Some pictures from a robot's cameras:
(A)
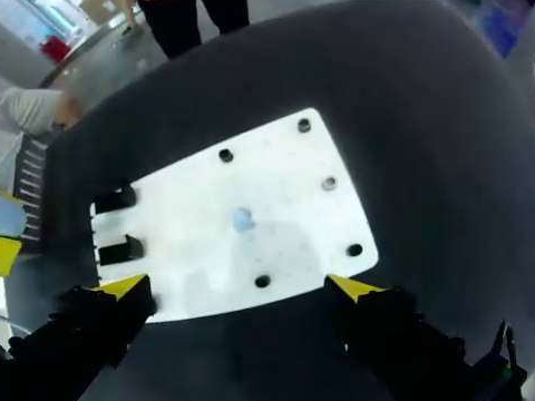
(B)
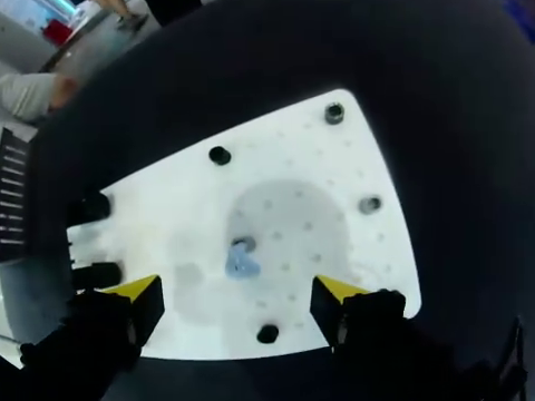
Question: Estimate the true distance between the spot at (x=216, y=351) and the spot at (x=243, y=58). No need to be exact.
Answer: About 231 mm

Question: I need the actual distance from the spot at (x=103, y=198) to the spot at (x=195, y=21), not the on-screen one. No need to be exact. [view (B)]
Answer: About 208 mm

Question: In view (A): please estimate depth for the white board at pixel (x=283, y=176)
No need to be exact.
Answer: About 213 mm

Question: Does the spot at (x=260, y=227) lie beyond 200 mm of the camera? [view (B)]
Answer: No

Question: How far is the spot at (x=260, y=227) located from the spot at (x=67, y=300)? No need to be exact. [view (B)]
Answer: About 256 mm

